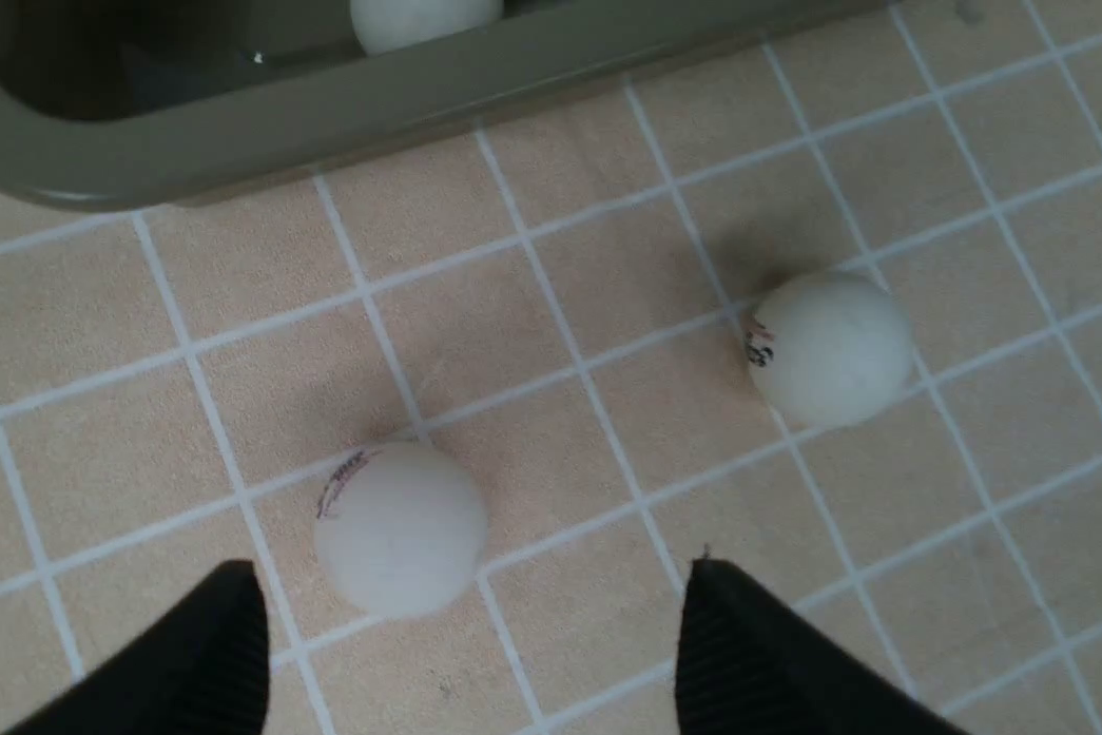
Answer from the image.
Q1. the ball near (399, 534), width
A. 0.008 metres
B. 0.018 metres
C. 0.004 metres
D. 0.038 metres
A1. D

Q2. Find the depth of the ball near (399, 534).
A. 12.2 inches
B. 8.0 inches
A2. B

